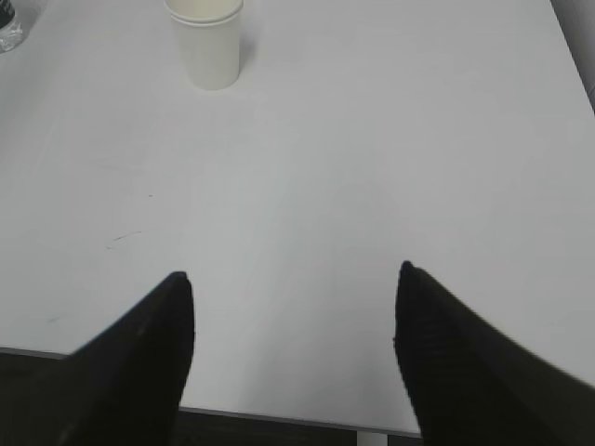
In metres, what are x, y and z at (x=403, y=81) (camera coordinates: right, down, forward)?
(0.113, -0.137, 0.501)

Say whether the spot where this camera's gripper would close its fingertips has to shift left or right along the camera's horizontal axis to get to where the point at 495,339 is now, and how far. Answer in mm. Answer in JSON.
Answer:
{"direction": "right", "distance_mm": 37}

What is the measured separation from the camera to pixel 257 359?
1.075 ft

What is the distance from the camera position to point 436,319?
3.67 inches

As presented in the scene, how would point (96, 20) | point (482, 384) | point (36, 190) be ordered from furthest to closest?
point (96, 20)
point (36, 190)
point (482, 384)

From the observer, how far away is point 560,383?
7.1 centimetres

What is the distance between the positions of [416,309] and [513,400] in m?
0.039

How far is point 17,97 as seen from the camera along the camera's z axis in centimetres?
45.4

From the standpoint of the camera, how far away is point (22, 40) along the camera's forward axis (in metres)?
0.501

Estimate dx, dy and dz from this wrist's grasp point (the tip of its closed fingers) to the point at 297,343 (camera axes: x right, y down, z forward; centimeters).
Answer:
(-0.1, 7.5, 21.4)

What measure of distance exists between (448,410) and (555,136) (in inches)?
17.99

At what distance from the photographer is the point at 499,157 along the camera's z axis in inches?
17.58

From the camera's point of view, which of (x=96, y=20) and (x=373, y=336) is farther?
(x=96, y=20)

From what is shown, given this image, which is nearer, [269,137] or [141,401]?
[141,401]

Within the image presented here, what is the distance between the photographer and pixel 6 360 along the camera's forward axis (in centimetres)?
32.0

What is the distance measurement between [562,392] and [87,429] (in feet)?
0.222

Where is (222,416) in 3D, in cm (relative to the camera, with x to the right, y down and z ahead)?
(-5.2, 14.2, 31.0)

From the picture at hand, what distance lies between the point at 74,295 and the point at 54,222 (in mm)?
71

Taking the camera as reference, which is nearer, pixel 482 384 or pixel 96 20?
pixel 482 384

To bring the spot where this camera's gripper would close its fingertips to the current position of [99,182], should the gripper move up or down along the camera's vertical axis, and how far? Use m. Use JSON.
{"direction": "up", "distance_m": 0.046}

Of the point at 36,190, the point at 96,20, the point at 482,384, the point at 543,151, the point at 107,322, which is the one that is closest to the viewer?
the point at 482,384

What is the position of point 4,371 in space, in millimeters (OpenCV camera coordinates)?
(-202, 113, 314)

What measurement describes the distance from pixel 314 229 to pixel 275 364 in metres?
0.116

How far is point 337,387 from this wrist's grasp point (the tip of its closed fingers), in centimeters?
22.5

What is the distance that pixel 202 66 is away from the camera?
44.8cm

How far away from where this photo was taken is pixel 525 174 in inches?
17.17

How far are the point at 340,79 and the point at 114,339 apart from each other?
451 mm
